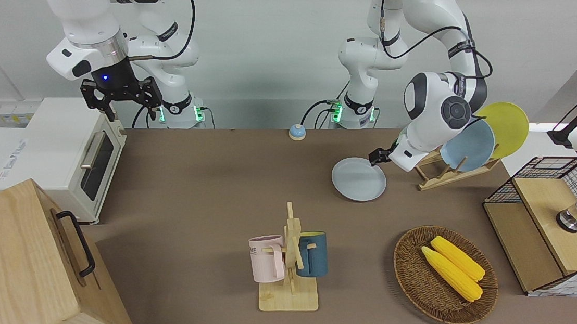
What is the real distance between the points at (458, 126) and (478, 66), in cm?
19.7
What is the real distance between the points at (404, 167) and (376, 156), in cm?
12.2
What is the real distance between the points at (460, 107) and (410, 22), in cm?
28.0
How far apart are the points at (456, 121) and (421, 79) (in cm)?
13.5
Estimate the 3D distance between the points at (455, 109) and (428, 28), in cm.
25.6
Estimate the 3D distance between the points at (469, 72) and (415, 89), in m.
0.139
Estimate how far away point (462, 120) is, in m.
0.677
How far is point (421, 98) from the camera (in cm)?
72.8
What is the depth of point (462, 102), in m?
0.680
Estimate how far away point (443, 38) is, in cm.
79.9
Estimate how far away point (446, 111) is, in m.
0.674
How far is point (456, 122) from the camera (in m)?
0.675
